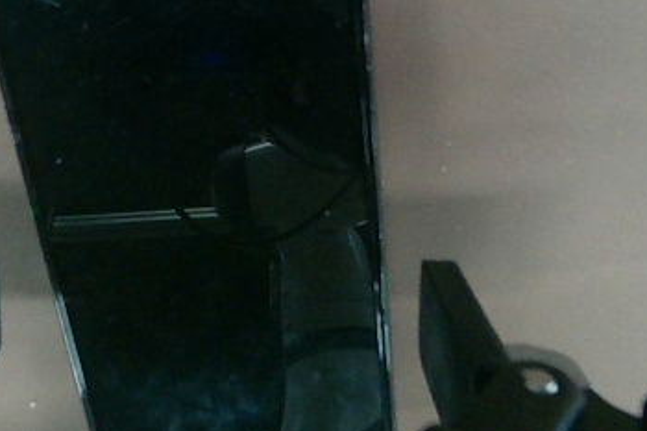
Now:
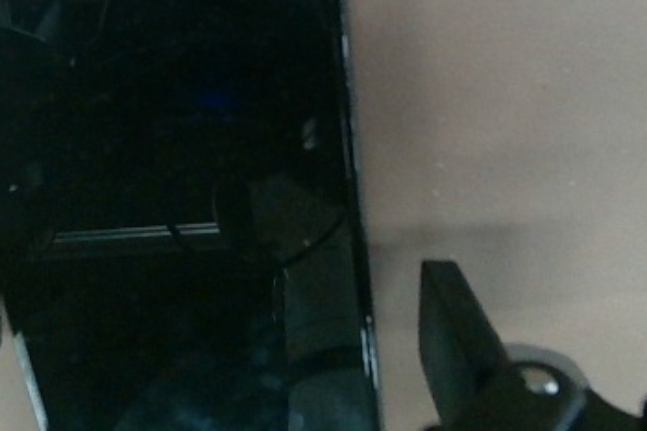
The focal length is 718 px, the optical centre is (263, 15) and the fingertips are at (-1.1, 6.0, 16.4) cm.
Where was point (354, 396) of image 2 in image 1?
[360, 376]
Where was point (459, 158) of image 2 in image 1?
[462, 133]
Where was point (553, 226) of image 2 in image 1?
[548, 199]
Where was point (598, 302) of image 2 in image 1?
[587, 271]
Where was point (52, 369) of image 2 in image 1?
[90, 328]
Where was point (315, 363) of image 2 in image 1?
[315, 343]
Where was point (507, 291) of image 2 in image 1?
[504, 258]
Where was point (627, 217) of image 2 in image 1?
[617, 191]
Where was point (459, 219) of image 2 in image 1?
[460, 191]
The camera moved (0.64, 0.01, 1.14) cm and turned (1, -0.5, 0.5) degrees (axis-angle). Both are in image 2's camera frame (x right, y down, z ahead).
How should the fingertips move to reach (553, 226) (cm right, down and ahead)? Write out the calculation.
Same point in image 1: (548, 199)
Lens distortion: small, but the parallax is too slight for a reliable depth
Estimated depth ~ 15.1 cm
Right of the camera = (x - centre x) * depth / focal length = (553 - 263) * 15.1 / 718 = 6.1 cm
Down from the camera = (y - centre y) * depth / focal length = (226 - 15) * 15.1 / 718 = 4.4 cm
From the fingertips = (right, down, depth) - fingertips = (6.1, 4.4, 15.1) - (-1.1, 6.0, 16.4) = (7.2, -1.6, -1.3) cm
Between the fingers? no
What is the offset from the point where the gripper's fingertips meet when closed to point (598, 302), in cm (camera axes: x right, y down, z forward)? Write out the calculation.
Same point in image 1: (587, 271)
Lens distortion: small
Corrected for the turn = (587, 271) rotated by (-1, 0.5, -0.5) degrees = (599, 283)
Disparity in y = 283 - 302 = -19 px
Pixels from centre = 283 - 15 = 268 px
Depth = (focal length * move down - pixels from centre * move ahead) / disparity = (718 * 0.01 - 268 * 1.14) / (-19) = (7.18 - 305.52) / (-19) = -298.34 / (-19) = 15.7 cm
Right of the camera = (x - centre x) * depth / focal length = (598 - 263) * 15.7 / 718 = 7.3 cm
Down from the camera = (y - centre y) * depth / focal length = (302 - 15) * 15.7 / 718 = 6.3 cm
From the fingertips = (right, down, depth) - fingertips = (7.3, 6.3, 15.7) - (-1.1, 6.0, 16.4) = (8.4, 0.3, -0.7) cm
Between the fingers? no
